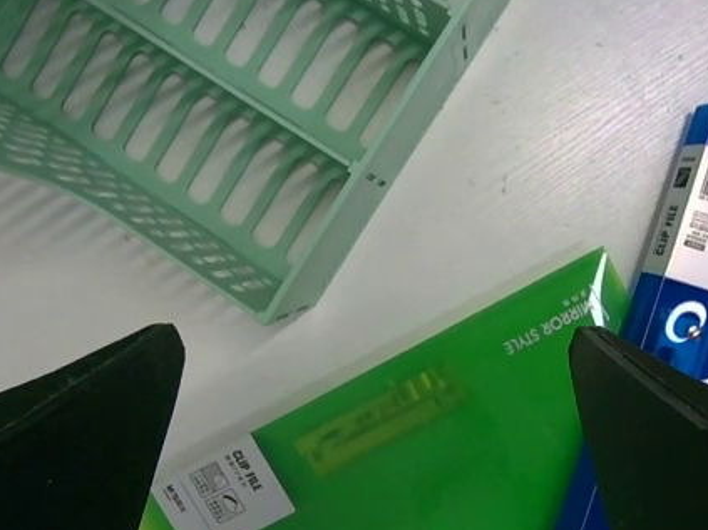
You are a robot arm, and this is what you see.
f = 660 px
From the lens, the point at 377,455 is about 36.5 cm away.
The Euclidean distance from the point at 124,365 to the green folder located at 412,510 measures 27.7 cm.
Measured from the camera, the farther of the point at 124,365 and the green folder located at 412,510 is the green folder located at 412,510.
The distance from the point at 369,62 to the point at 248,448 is 22.7 cm.
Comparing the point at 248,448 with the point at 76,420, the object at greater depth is the point at 248,448.
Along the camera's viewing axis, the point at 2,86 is 40.5 cm out.
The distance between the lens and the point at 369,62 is 36.6 cm.
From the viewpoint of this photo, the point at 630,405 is 11.1 cm away.
